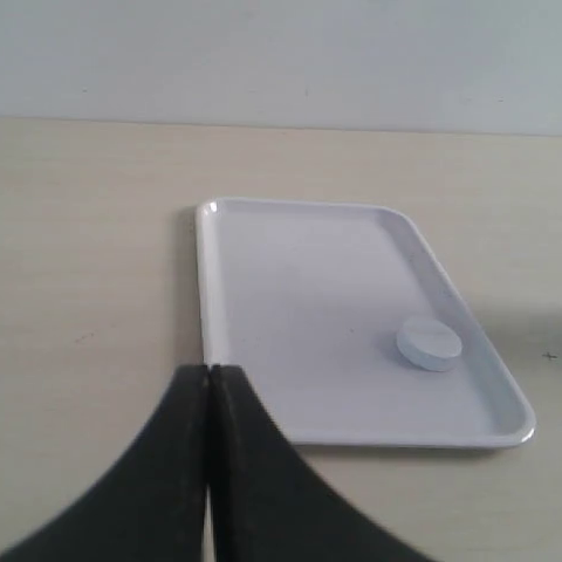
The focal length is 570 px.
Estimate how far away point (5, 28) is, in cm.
56.3
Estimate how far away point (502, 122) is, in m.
0.71
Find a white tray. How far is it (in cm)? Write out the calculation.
Location: (310, 286)
Edge pixels: (201, 319), (479, 326)
Span in the image = √((479 − 201)² + (326 − 319)²) = 278 px
Physical span ≈ 19.2 cm
Depth = focal length × physical span / span in the image = 570 × 19.2 / 278 = 39.4 cm
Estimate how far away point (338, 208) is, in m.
0.52
